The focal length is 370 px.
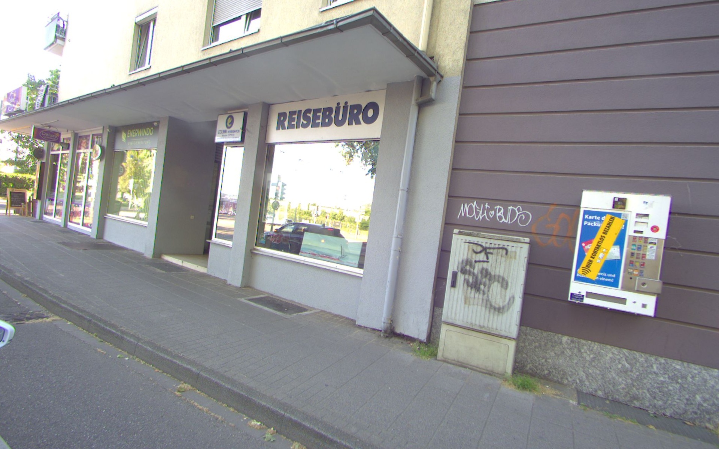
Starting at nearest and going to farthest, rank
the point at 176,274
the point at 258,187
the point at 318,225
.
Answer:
1. the point at 258,187
2. the point at 176,274
3. the point at 318,225

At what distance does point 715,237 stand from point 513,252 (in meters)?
1.65

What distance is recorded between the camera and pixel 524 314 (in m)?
3.82

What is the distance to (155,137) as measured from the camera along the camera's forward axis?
29.9 feet

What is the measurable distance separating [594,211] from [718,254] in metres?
1.04

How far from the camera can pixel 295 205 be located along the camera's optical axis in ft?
29.3

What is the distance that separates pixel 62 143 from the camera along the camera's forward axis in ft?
44.2

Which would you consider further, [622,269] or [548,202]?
[548,202]

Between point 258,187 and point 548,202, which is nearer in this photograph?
point 548,202

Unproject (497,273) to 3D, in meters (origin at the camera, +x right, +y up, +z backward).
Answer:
(1.39, -0.38, -3.76)

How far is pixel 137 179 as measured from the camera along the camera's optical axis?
10.9m

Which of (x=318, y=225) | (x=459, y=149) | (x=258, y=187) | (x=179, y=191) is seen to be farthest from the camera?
(x=318, y=225)

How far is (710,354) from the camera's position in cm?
320

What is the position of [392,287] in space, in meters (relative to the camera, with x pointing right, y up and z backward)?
(0.39, -0.62, -4.51)

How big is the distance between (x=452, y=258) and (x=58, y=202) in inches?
595

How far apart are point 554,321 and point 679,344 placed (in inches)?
39.4

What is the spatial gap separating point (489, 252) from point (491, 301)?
0.48 metres

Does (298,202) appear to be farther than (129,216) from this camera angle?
No

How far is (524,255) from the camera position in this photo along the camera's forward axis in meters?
3.65

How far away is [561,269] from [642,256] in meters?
0.71

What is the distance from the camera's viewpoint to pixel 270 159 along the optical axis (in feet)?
21.5

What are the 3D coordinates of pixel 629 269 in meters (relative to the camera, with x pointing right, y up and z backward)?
(2.40, -0.30, -3.30)

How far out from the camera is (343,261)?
18.2 ft
